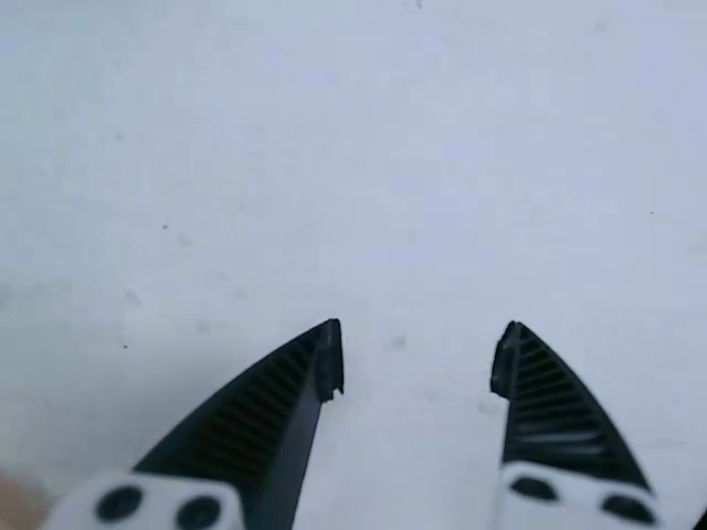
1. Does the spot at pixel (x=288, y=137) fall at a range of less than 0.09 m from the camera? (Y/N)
N
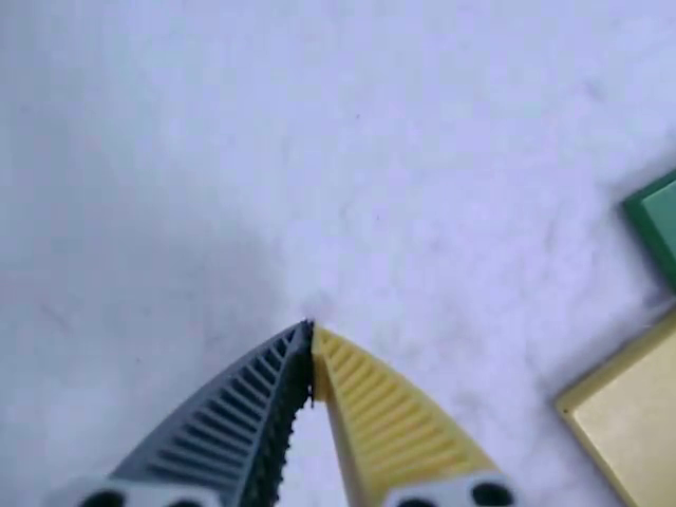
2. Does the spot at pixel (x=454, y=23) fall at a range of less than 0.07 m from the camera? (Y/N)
N
